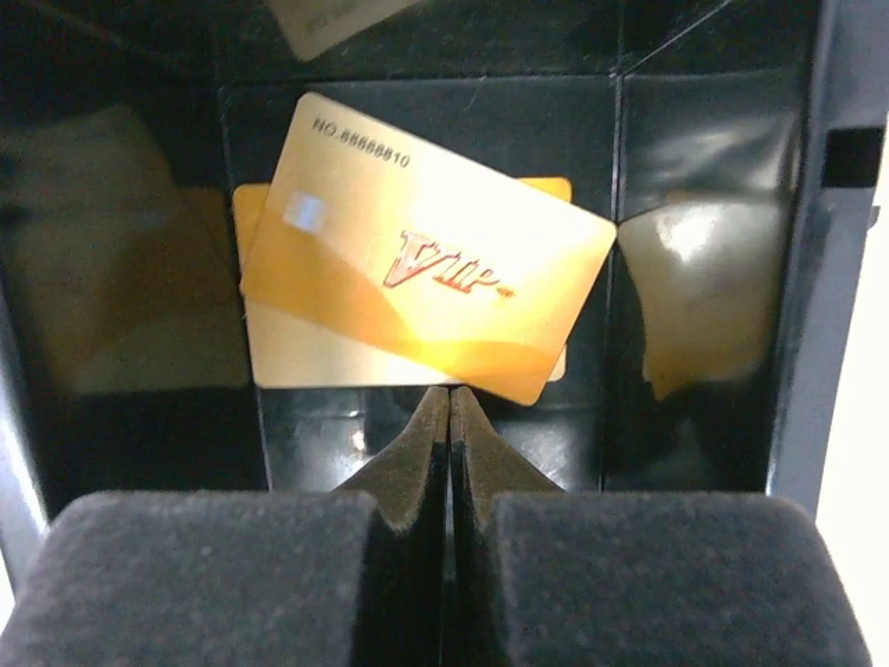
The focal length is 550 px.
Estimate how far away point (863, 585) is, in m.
0.171
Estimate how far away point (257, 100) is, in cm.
13.1
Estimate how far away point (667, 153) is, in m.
0.109
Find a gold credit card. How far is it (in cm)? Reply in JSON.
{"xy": [396, 243], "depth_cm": 14.0}
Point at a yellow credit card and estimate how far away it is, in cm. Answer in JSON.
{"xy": [295, 353], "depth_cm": 14.7}
